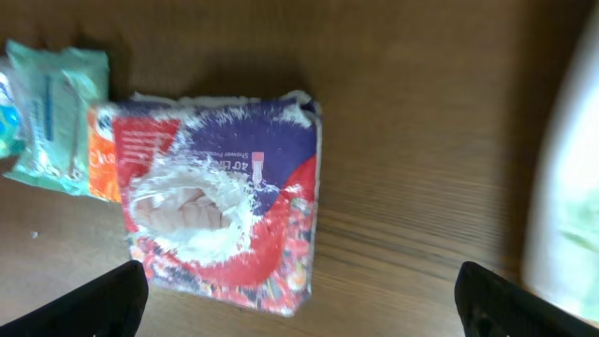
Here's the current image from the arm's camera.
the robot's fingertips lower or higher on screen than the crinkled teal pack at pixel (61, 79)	lower
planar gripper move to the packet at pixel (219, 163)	4 cm to the left and 1 cm up
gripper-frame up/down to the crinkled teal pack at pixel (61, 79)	4 cm up
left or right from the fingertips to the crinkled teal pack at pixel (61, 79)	left
